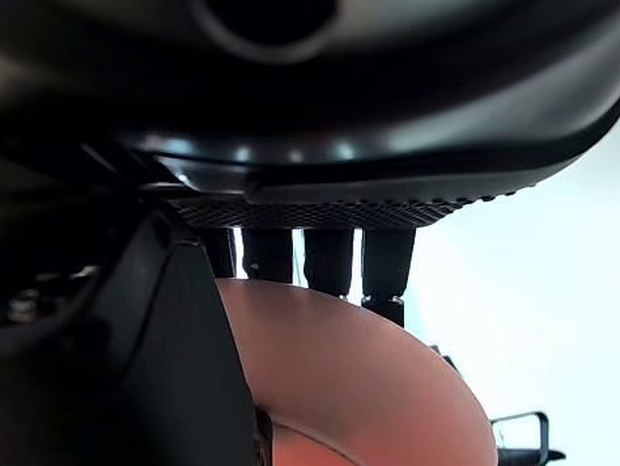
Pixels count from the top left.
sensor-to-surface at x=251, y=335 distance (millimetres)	100
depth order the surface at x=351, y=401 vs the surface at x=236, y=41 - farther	surface at x=351, y=401
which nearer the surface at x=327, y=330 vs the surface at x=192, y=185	surface at x=192, y=185
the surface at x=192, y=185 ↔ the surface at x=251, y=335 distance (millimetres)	50
